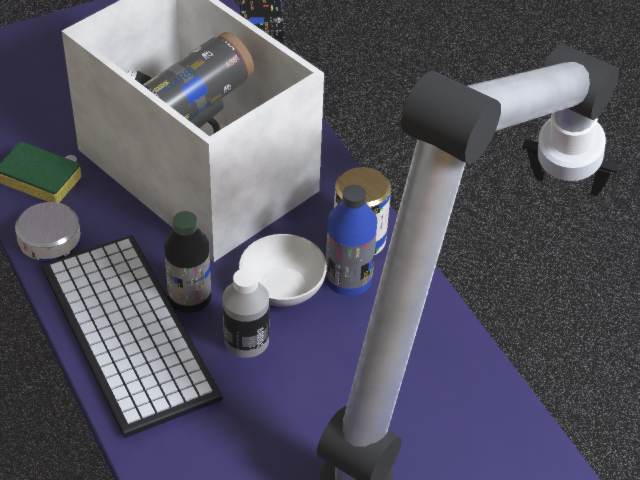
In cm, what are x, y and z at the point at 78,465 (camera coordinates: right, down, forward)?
(-48.1, 44.9, 267.5)

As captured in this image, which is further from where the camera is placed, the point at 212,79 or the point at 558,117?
the point at 212,79

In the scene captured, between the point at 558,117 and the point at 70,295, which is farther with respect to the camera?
the point at 70,295

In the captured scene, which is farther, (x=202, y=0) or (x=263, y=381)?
(x=202, y=0)

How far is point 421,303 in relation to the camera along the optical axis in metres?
1.38

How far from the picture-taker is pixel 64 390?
2798 millimetres

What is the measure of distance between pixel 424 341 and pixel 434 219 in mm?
455

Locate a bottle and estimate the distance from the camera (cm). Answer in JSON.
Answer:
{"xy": [351, 243], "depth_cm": 171.5}

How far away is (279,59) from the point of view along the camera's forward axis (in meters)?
1.80

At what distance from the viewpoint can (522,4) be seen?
373.3cm

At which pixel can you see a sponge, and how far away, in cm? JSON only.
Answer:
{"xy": [39, 172], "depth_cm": 189.2}

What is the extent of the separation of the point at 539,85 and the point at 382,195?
40.2cm

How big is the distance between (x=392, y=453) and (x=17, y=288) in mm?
1661

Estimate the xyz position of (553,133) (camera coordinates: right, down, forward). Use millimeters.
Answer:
(285, -130, 1641)

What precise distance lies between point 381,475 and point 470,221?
5.591ft

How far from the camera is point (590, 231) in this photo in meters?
3.15

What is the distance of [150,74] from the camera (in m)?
1.97

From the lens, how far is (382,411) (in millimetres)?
1454

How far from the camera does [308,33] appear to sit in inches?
142.49
